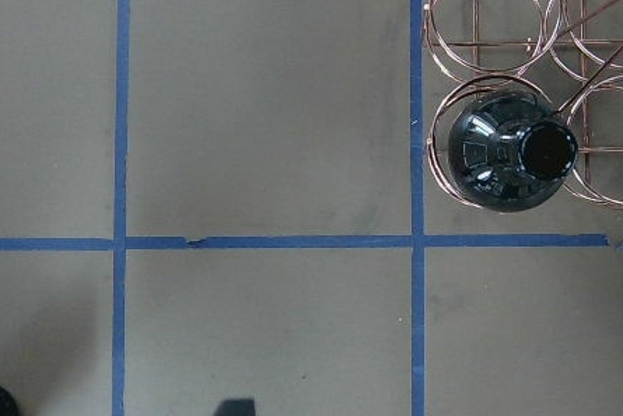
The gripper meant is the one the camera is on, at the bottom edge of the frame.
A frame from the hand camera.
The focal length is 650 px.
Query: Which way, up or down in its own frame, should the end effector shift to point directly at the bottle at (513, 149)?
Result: up
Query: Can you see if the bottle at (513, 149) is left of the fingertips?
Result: No.
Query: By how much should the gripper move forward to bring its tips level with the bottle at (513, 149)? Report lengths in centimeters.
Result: 13.0
